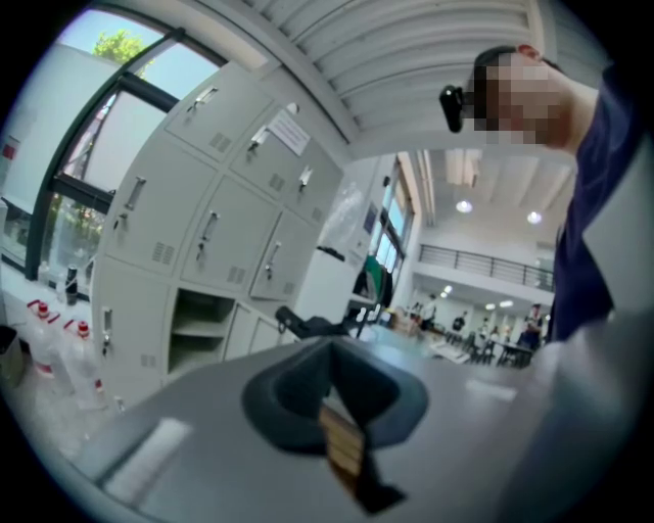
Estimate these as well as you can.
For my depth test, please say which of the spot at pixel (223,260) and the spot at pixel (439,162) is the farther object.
The spot at pixel (439,162)
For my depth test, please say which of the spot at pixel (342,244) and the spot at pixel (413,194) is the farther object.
The spot at pixel (413,194)
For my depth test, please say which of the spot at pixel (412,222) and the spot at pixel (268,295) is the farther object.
The spot at pixel (412,222)
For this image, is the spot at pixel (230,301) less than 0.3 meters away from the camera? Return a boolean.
False
